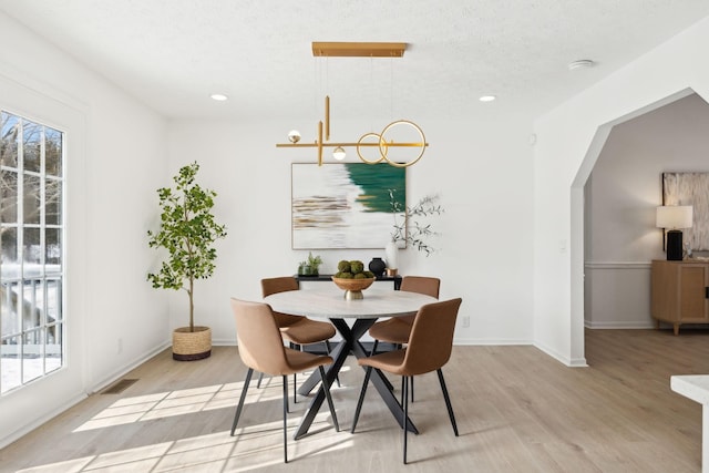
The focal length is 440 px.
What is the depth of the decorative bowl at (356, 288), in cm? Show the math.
Opposite edges: (332, 279), (374, 280)
Physical size ≈ 29.6 cm
Size in pixels = √((374 − 332)² + (280 − 279)²) = 42 px
Depth = focal length × physical size / size in pixels = 440 × 29.6 / 42 = 310.1 cm
